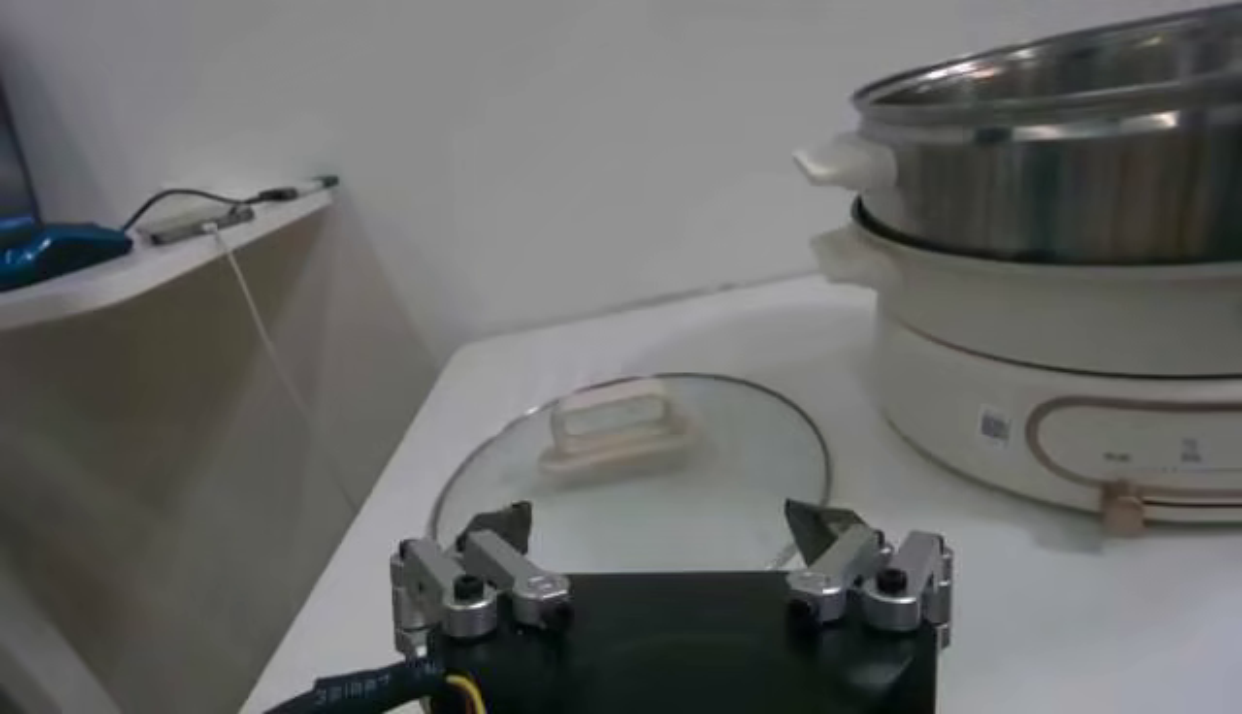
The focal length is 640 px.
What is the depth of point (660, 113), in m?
0.678
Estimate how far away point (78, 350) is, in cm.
80.8
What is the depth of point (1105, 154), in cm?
25.8
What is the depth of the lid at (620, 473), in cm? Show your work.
Real size: about 28.6 cm
Endpoints: (455, 473), (829, 473)
Size in pixels = 829 - 455 = 374 px
Depth = focal length * real size / size in pixels = 640 * 28.6 / 374 = 48.9 cm
